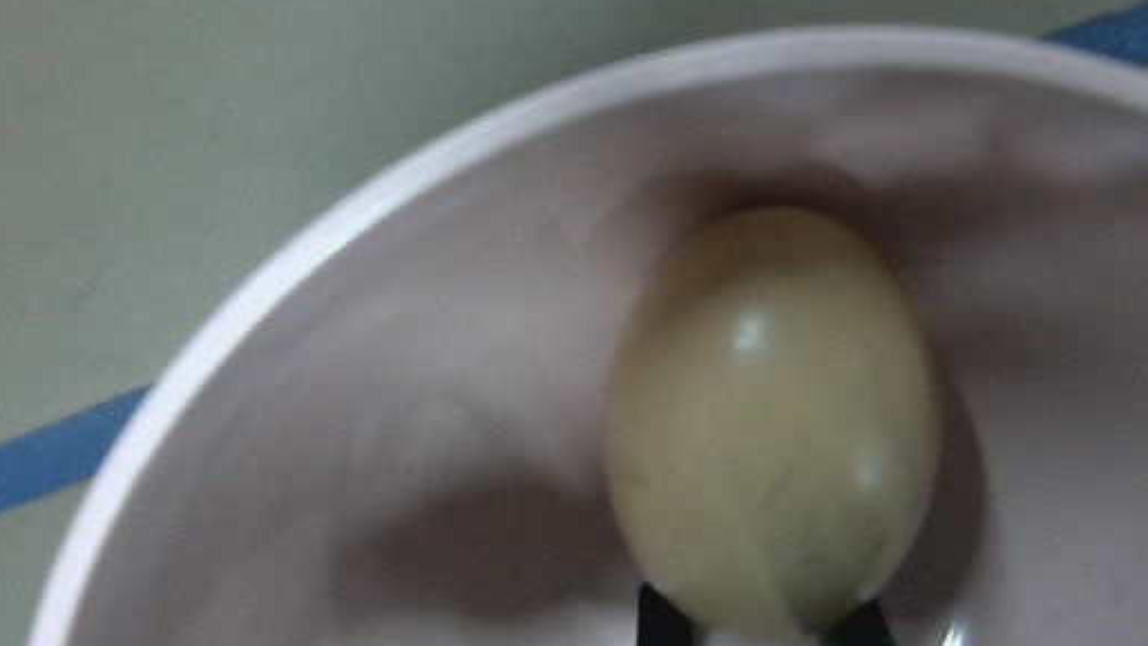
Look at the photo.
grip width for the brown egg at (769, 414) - 4.7 cm.
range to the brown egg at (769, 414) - 14.0 cm.
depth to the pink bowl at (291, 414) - 15.4 cm.
